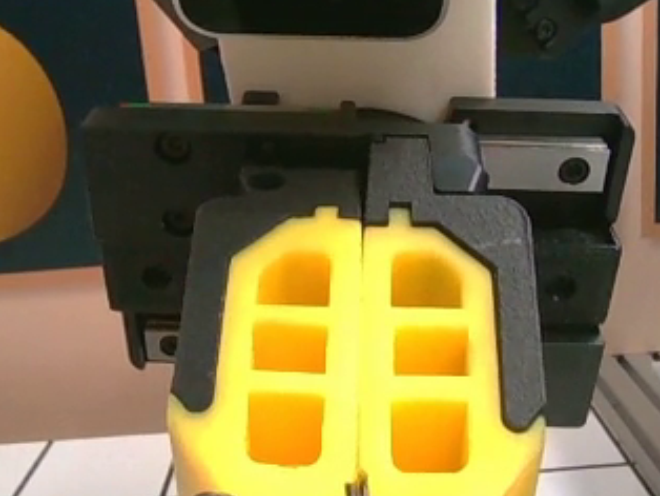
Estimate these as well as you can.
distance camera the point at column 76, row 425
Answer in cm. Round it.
About 71 cm.
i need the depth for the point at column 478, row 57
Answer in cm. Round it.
About 15 cm.
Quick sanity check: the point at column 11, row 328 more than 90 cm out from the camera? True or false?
False.
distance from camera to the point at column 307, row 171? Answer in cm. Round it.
About 14 cm.
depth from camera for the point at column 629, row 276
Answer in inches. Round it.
About 27 in.
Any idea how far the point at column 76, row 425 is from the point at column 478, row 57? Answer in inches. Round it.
About 25 in.
